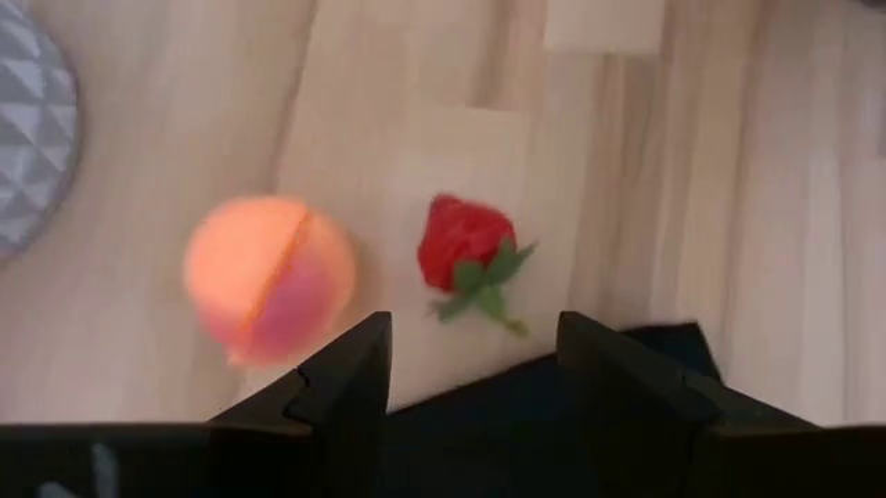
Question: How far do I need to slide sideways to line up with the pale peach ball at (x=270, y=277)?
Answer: 5.6 cm left.

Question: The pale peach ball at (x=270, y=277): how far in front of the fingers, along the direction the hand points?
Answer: 1.4 cm.

